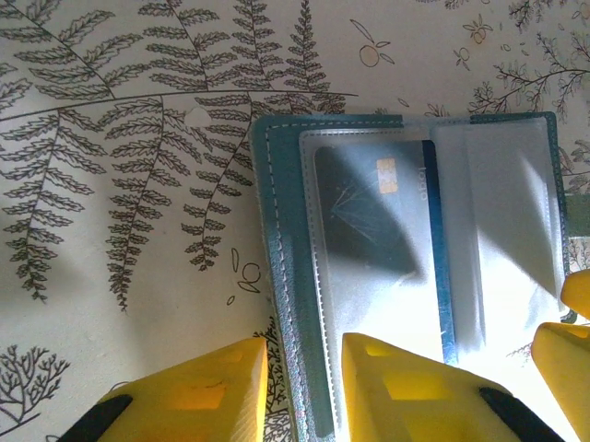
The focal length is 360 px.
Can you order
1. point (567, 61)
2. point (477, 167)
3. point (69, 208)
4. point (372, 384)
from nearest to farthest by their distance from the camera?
point (372, 384), point (69, 208), point (477, 167), point (567, 61)

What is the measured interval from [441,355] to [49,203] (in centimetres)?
13.1

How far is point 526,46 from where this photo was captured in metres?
0.17

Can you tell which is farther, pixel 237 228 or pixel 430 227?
pixel 430 227

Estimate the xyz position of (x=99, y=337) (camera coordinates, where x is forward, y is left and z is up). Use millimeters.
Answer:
(89, 50, -29)

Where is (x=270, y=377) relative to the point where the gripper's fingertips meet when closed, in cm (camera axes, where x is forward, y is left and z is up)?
(1.6, 1.0, -1.3)

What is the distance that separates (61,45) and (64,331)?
0.227 feet

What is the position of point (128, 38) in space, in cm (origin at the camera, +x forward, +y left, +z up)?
(9.3, 4.4, 4.8)

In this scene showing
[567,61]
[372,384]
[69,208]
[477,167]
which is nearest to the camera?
[372,384]

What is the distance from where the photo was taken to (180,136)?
9.9 centimetres

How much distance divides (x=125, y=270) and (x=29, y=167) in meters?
0.03

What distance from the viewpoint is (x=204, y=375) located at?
0.07 metres

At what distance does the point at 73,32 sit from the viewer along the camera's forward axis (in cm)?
8.7

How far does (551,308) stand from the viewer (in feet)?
0.53

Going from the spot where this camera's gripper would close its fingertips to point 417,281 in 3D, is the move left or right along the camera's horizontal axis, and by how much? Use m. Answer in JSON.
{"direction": "right", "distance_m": 0.039}

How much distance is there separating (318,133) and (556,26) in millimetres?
168

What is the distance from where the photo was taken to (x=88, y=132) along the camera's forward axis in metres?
0.09

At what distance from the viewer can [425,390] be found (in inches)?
2.83

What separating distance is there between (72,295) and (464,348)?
0.13 m

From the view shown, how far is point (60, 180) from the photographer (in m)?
0.09

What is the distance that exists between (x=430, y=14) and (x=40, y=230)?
6.08 inches

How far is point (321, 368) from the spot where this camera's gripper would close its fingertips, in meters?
0.02

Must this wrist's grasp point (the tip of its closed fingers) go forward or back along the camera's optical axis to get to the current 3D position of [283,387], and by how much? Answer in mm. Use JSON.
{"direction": "forward", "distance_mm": 17}

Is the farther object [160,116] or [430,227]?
[430,227]

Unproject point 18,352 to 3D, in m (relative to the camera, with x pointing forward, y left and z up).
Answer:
(0.081, 0.064, -0.030)

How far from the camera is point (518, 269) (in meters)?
0.15

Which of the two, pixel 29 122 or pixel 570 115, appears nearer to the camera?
pixel 29 122
